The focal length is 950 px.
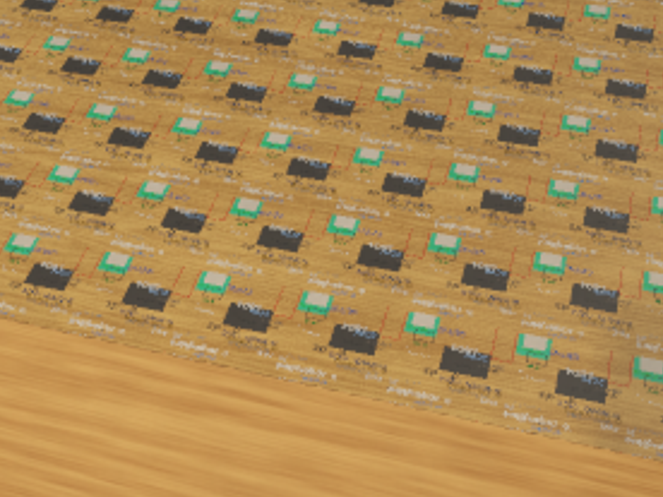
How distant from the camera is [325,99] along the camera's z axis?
1.85m

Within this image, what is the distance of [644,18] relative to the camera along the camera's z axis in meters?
2.00

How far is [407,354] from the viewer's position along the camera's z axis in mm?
1450

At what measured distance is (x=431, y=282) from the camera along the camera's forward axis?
5.069ft
